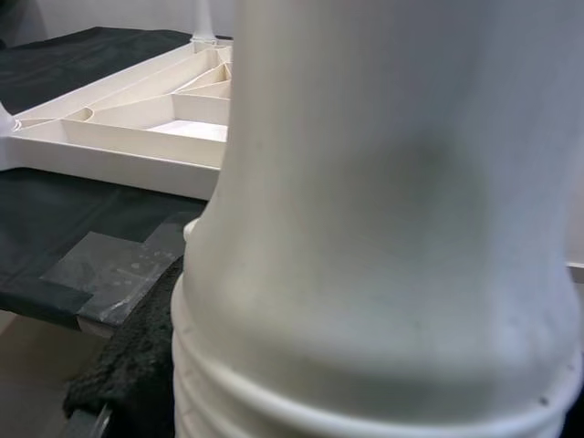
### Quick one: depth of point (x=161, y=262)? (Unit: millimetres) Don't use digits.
two hundred seventy-seven millimetres

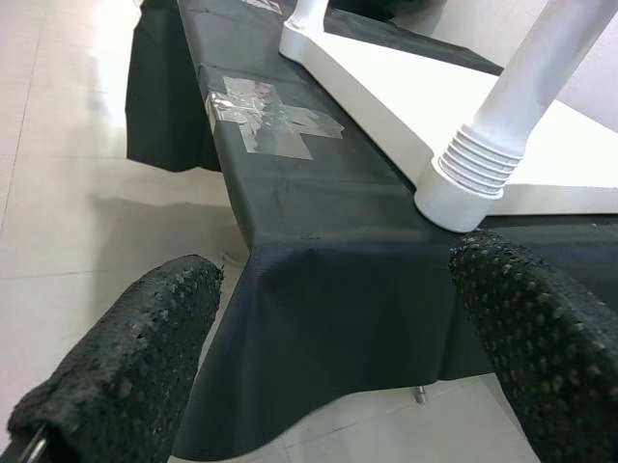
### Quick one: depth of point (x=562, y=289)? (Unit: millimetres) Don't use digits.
seventy millimetres

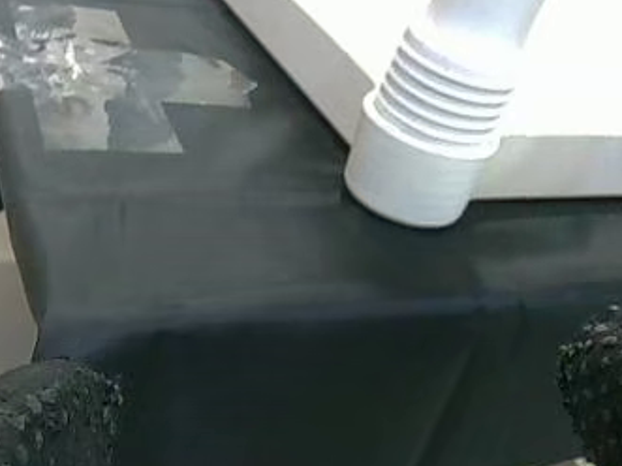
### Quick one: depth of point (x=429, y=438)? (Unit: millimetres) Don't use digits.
three hundred eight millimetres

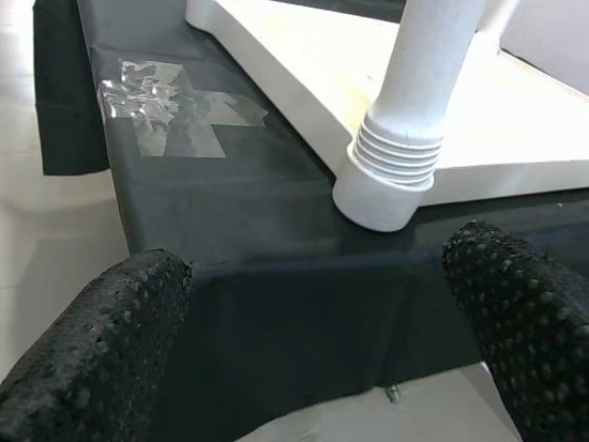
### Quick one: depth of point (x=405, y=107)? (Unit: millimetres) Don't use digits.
two hundred thirty-seven millimetres

